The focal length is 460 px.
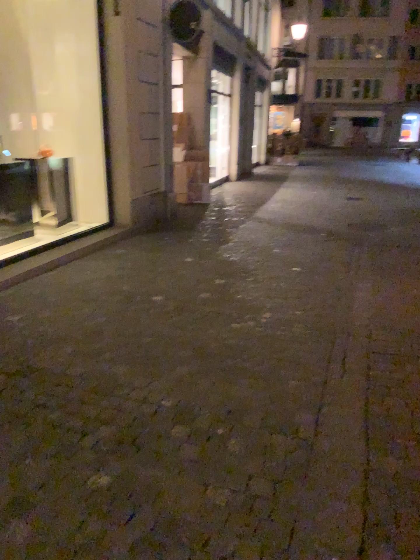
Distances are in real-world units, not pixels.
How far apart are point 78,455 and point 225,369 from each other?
107 cm

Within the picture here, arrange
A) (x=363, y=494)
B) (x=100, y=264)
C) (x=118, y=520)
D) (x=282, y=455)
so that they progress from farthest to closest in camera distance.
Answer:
(x=100, y=264) > (x=282, y=455) > (x=363, y=494) > (x=118, y=520)

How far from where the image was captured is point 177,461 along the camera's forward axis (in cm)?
204

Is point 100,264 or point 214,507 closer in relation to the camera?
point 214,507

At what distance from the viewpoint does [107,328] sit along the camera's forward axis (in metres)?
3.34

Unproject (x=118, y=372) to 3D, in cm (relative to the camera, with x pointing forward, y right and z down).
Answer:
(276, -54, 58)

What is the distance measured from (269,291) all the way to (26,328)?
208 cm

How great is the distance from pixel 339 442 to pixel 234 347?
107 centimetres

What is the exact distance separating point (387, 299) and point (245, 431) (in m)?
2.42

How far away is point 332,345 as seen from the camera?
3221 mm

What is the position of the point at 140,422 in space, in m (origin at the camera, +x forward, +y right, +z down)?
(2.30, -0.34, 0.73)

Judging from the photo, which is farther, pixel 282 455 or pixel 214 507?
pixel 282 455

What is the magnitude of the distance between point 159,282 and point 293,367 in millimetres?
1816

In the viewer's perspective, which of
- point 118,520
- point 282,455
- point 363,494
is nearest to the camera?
point 118,520

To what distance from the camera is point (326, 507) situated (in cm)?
183

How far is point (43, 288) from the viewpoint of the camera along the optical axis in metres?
4.03

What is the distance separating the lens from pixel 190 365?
288 cm

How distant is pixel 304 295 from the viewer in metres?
4.15

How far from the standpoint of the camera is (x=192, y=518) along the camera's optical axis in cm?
175

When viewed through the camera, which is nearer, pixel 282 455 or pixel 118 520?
pixel 118 520

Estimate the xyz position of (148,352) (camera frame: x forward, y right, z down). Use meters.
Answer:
(3.02, -0.39, 0.51)

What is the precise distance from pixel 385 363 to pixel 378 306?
111 cm

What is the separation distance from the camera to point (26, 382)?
2.59 metres
